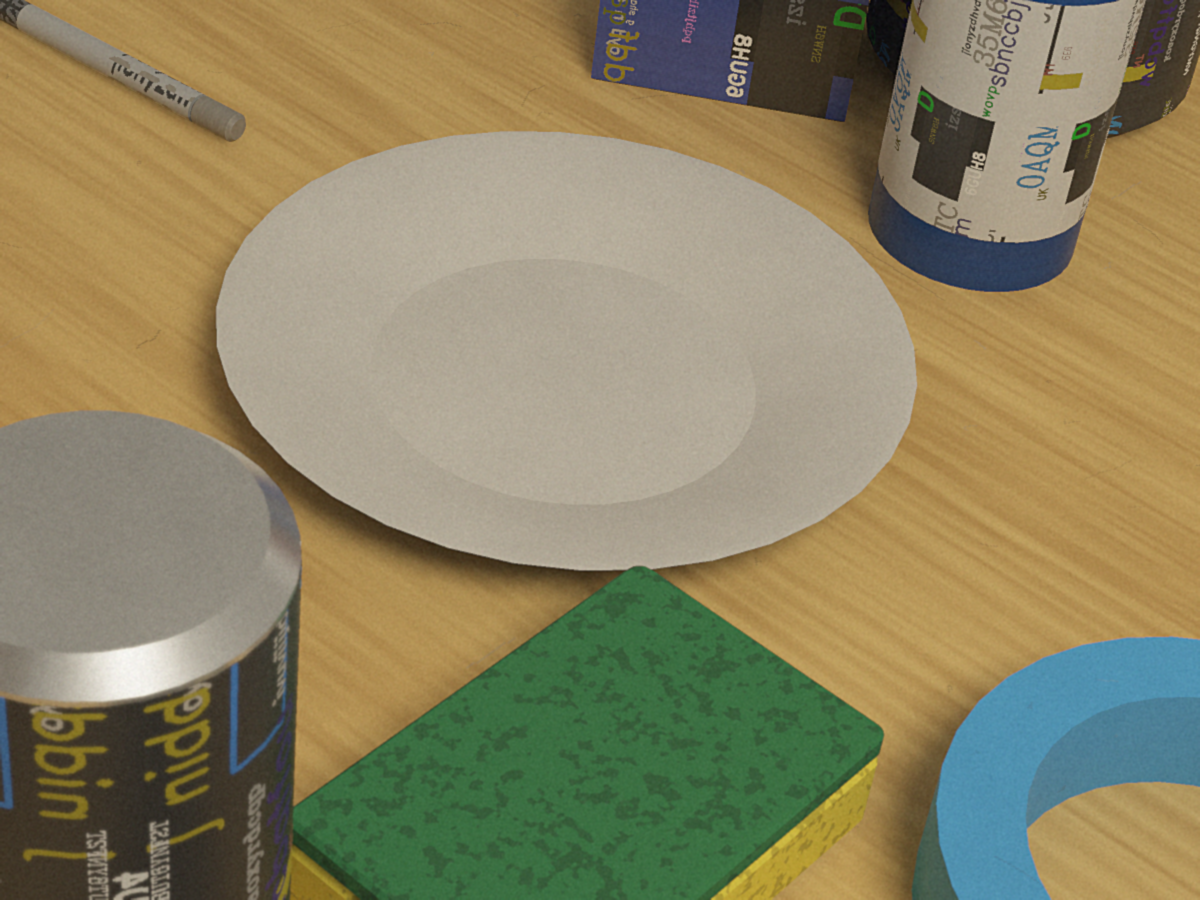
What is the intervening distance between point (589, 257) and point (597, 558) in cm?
11.7

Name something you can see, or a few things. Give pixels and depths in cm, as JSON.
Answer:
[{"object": "sponge", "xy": [600, 770], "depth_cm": 43.6}]

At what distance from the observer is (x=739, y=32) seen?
637 millimetres

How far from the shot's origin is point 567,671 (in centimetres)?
45.4

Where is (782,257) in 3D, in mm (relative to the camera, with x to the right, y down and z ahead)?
(43, -45, 579)

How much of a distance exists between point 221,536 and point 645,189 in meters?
0.295

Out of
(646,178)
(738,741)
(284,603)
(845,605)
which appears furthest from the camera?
(646,178)

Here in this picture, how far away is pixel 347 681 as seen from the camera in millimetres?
481

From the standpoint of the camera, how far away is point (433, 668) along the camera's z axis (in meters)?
0.486

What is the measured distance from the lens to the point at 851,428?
0.532 m

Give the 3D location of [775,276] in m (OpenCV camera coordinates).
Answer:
(0.041, -0.040, 0.576)

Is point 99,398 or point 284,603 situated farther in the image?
point 99,398

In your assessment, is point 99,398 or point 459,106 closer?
point 99,398

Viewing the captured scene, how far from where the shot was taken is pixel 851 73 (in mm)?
639

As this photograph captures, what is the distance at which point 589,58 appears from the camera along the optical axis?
66.1 centimetres

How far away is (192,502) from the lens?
12.50 inches

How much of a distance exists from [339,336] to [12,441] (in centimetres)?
22.7

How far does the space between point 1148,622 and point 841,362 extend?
0.293 feet
